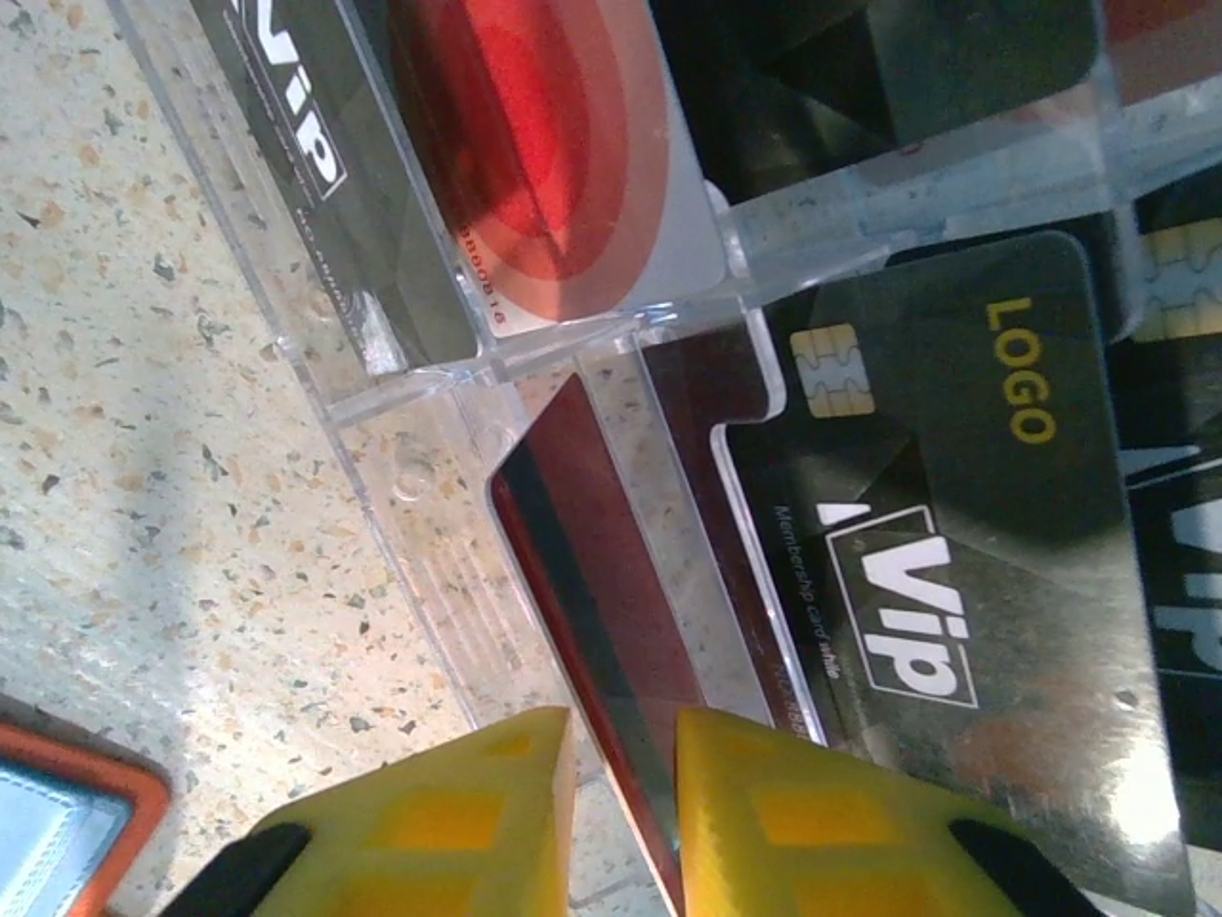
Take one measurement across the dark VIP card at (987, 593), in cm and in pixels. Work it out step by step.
Physical size ≈ 4.5 cm
Edges: (790, 626), (1137, 569)
Size in pixels = sqrt((1137 - 790)^2 + (626 - 569)^2) = 352 px
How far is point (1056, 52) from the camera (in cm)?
6.1
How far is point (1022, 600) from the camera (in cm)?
8.6
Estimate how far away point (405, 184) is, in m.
0.087
